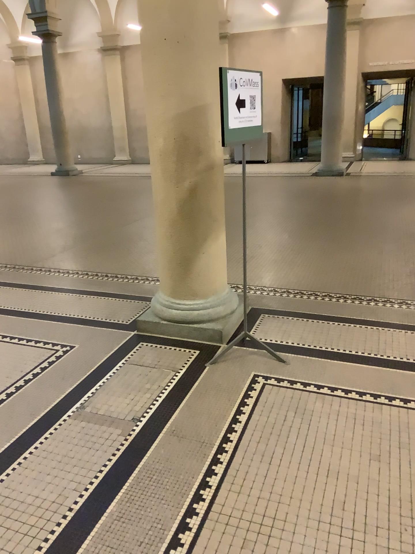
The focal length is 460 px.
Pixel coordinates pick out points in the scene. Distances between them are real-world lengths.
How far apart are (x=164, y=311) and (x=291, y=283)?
1.47 metres

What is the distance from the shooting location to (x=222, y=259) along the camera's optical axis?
357 centimetres

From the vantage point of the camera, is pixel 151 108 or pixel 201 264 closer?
pixel 151 108

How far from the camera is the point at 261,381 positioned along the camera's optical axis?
2.86m

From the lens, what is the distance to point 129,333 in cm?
361

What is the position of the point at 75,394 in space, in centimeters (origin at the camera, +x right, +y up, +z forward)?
(-80, -75, 281)

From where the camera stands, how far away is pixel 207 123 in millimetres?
3158

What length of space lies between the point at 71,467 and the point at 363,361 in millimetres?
1899

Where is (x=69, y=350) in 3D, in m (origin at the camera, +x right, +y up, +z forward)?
(-1.00, -0.58, 3.35)

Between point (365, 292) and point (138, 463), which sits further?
point (365, 292)

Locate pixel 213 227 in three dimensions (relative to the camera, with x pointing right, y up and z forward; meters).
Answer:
(0.05, 0.32, 3.38)

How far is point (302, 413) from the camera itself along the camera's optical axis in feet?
8.31

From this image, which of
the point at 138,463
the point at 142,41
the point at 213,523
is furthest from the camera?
the point at 142,41

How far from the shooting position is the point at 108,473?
2145mm

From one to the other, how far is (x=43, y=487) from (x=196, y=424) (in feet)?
2.66

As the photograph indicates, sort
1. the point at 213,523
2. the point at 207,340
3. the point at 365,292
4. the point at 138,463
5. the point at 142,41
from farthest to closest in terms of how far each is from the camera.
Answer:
the point at 365,292, the point at 207,340, the point at 142,41, the point at 138,463, the point at 213,523

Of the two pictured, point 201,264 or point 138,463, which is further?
point 201,264

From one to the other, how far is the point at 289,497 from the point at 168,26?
275 cm

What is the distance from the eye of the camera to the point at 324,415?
2.50 meters

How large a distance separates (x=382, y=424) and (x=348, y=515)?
653 millimetres

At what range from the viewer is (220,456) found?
2232 millimetres

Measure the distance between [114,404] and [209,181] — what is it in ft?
5.37

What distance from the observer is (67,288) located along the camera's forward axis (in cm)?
457
